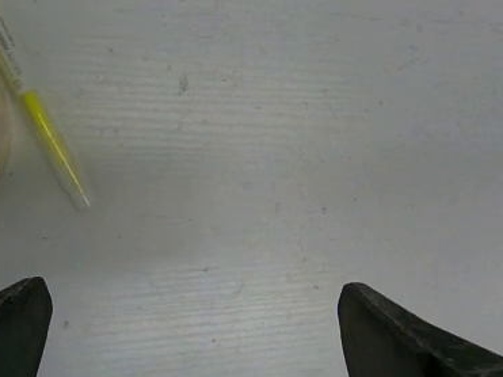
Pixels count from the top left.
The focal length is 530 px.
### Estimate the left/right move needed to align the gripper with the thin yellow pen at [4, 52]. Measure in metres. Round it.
0.08 metres left.

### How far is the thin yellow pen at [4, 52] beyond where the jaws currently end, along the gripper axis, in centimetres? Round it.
11 centimetres.

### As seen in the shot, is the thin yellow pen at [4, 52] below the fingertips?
No.

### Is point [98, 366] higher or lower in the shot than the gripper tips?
Lower.

